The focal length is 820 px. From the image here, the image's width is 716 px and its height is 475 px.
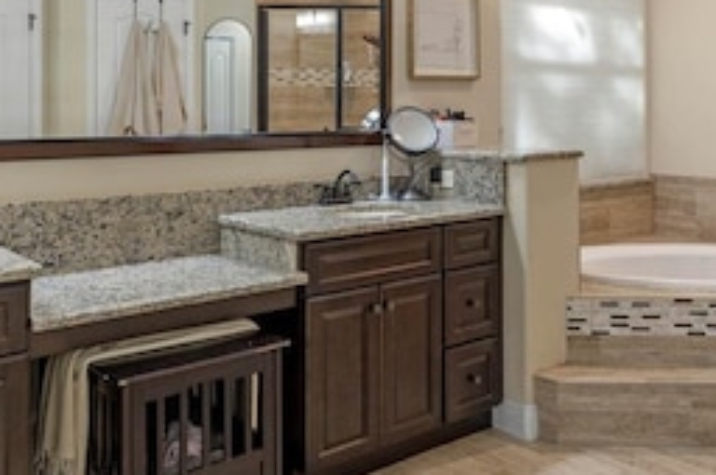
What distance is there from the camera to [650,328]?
324cm

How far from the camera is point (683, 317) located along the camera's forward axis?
322cm

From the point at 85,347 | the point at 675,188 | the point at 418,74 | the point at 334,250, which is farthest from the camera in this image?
the point at 675,188

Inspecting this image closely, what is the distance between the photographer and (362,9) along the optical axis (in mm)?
3314

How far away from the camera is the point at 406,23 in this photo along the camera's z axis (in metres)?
3.49

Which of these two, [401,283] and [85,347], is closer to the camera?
[85,347]

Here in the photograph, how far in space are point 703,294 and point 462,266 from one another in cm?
99

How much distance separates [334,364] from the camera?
2795 mm

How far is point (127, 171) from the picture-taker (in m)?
2.81

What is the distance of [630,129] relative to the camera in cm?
460

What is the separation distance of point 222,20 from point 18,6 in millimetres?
676

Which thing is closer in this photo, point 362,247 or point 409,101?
point 362,247

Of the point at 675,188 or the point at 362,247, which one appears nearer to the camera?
the point at 362,247

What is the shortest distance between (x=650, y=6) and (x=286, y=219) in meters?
2.87

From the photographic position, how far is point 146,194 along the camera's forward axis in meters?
2.85

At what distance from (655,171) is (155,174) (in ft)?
9.95

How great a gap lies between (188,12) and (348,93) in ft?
2.48

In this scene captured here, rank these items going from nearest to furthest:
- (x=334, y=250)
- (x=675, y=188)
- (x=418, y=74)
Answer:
(x=334, y=250) < (x=418, y=74) < (x=675, y=188)

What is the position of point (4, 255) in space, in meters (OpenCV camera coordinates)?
(-0.92, 0.03, 2.27)

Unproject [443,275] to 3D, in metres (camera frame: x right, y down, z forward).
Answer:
(0.32, 0.13, 3.05)

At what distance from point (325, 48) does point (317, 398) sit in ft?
4.37

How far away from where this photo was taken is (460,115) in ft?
11.9

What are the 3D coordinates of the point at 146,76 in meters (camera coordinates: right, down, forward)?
(-0.70, -0.55, 2.79)
